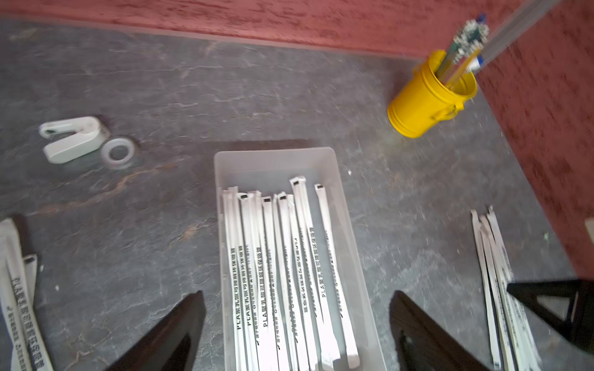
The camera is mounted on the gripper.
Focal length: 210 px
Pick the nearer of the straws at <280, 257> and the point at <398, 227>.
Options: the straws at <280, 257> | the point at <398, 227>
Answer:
the straws at <280, 257>
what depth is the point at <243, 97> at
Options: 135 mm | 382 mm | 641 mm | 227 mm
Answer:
382 mm
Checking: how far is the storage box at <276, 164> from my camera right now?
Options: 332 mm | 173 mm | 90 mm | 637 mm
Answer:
332 mm
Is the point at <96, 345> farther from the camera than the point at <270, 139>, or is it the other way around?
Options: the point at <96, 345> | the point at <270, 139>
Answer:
the point at <270, 139>
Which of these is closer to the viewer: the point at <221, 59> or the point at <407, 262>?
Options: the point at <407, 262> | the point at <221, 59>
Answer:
the point at <407, 262>
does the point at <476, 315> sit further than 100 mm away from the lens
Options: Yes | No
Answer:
Yes
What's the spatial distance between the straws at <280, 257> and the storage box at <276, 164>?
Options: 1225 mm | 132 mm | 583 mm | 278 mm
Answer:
132 mm
